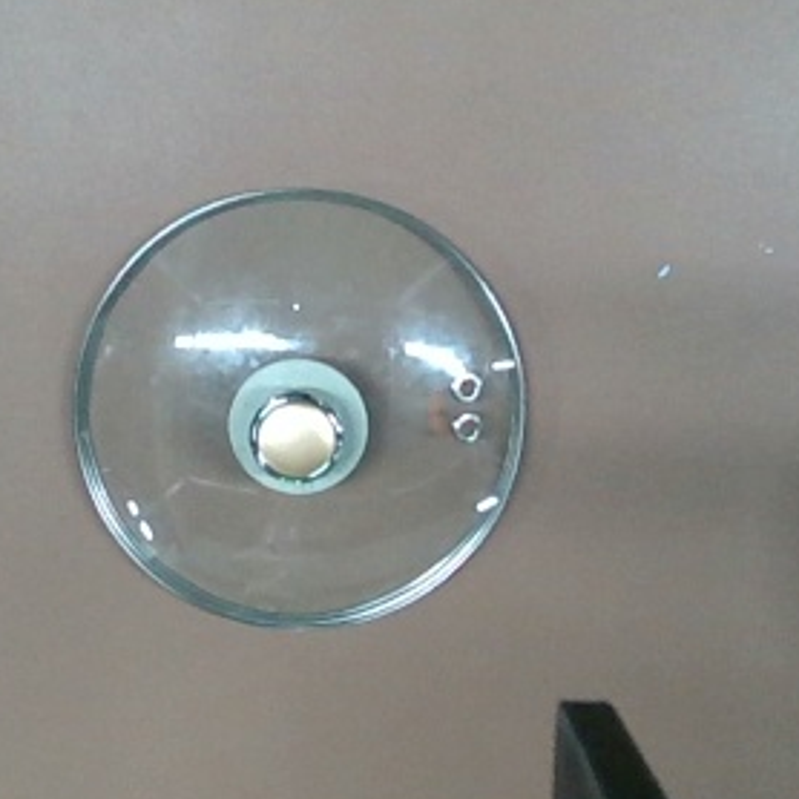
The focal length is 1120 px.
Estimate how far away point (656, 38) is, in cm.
56.8
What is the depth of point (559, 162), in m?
0.579
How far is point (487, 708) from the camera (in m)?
0.624
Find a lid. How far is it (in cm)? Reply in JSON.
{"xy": [300, 406], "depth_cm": 54.7}
